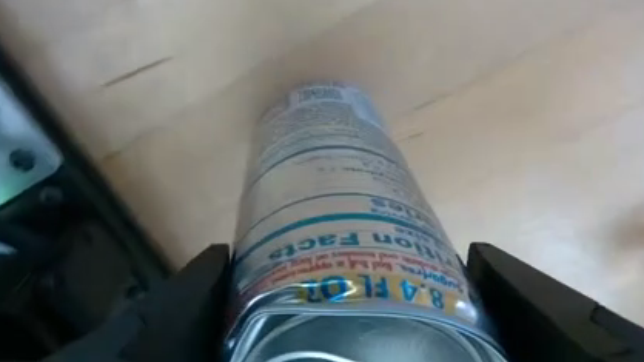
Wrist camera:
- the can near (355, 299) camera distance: 71 mm
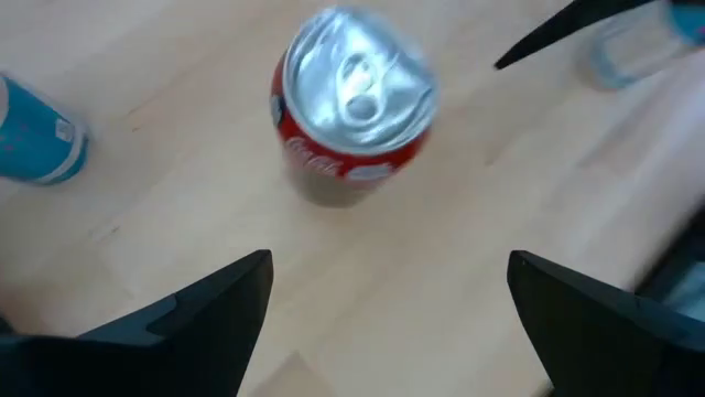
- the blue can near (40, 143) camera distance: 187 mm
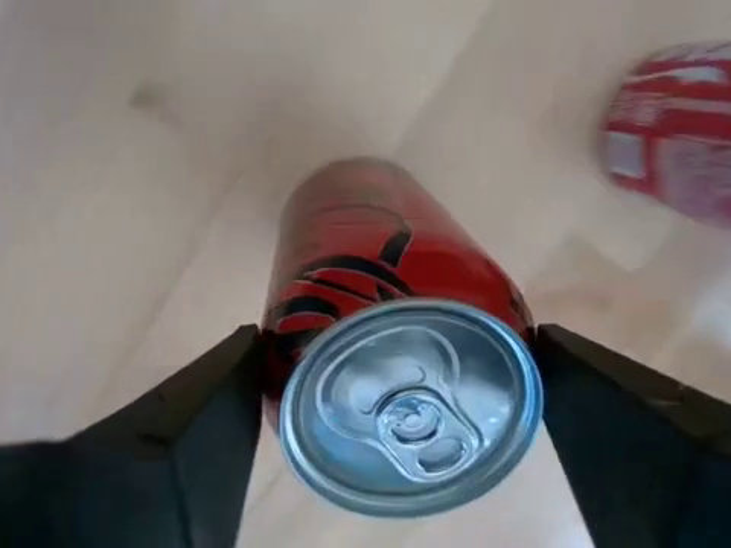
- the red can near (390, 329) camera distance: 92 mm
